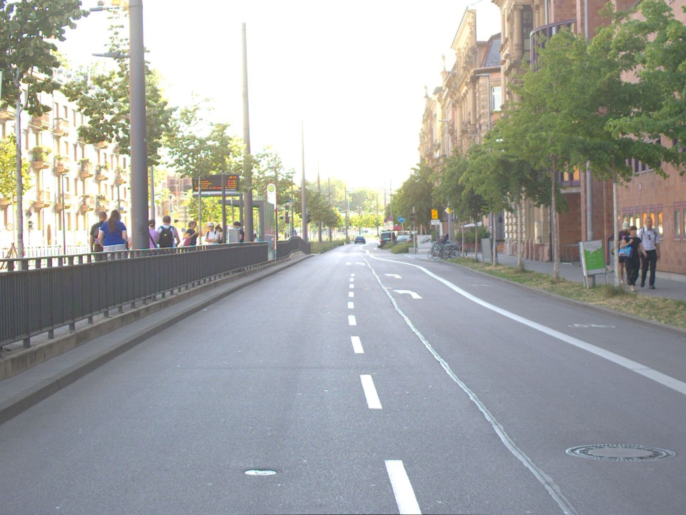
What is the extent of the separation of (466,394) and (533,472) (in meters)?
4.50

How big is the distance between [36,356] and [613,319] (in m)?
14.5

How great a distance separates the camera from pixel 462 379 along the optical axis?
15.7 meters

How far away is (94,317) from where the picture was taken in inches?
758

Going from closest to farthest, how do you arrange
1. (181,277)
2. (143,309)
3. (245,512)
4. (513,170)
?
(245,512) < (143,309) < (181,277) < (513,170)

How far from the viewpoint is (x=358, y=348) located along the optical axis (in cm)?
1999

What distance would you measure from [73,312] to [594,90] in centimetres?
1870

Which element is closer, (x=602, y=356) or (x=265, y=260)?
(x=602, y=356)

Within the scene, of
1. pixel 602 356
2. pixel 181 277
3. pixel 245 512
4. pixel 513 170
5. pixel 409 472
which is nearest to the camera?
pixel 245 512

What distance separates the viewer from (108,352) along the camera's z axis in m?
17.9

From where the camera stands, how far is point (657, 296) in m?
31.9

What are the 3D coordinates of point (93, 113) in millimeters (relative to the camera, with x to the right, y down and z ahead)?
(-5202, -2987, 30720)

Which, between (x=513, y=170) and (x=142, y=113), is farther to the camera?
(x=513, y=170)

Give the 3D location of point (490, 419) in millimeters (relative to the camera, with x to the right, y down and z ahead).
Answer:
(1254, 1367, 12479)

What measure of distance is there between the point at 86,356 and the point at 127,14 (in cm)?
1521

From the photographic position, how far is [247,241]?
4865 centimetres

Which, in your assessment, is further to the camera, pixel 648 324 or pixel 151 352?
pixel 648 324

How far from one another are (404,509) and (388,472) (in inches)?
50.4

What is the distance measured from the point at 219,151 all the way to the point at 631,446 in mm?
32864

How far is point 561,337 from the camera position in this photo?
2216 cm

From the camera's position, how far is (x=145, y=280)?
2428 cm

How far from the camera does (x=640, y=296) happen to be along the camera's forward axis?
107ft

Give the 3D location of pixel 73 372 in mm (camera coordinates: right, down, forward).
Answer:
(-2780, 1180, 15232)
